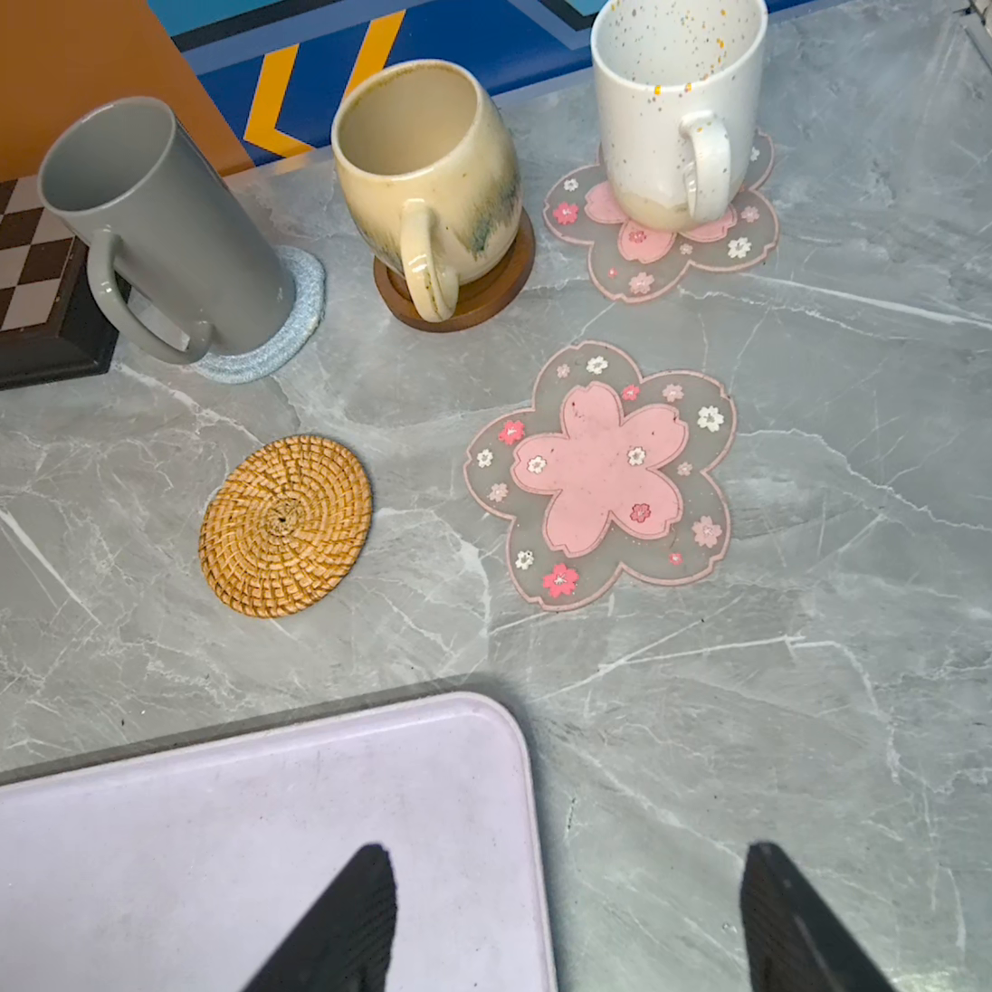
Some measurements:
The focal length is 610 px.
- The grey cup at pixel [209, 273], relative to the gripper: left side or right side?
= left
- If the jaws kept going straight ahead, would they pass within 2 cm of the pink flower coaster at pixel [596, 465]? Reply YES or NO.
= NO
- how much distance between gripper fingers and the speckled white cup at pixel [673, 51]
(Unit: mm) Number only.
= 416
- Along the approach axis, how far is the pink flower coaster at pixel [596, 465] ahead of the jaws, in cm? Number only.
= 25.9
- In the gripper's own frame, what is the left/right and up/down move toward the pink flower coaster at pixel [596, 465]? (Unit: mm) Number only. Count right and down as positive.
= [13, 34]
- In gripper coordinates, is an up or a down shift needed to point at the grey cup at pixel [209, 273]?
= up
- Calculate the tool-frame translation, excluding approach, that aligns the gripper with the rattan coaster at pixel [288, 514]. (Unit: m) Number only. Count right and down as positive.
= [-0.168, 0.065]
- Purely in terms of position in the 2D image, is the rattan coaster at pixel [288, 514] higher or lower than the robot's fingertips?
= higher
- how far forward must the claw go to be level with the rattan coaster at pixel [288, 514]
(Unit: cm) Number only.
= 26.3
